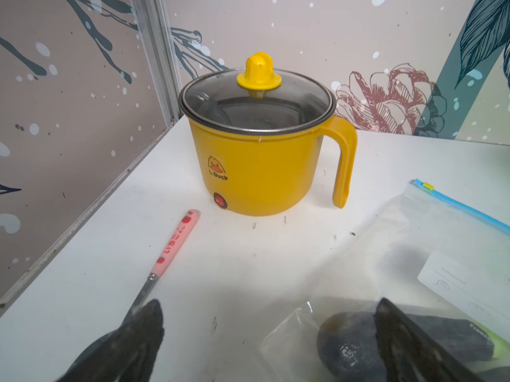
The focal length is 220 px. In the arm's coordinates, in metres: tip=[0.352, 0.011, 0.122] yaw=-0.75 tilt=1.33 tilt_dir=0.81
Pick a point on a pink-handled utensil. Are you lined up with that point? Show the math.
Pink-handled utensil: at (178, 241)
Where the gripper would land if lowered straight down: (261, 371)
Gap right in the picture ≈ -0.094 m
Gap up in the picture ≈ 0.104 m
Picture right, in the arm's axes = (cos(yaw), sin(yaw)) = (cos(-0.75), sin(-0.75)) = (0.732, -0.682)
Picture up, in the arm's axes = (-sin(yaw), cos(yaw)) = (0.682, 0.732)
Move = gap right × picture right + gap up × picture up = -0.094 × (0.732, -0.682) + 0.104 × (0.682, 0.732) = (0.002, 0.140) m
Target = tip + move = (0.352, 0.011) + (0.002, 0.140) = (0.354, 0.151) m
Length of the move = √(0.002² + 0.140²) = 0.140 m
Lined up (within 0.02 m)? 0.140 ≥ 0.02, so no
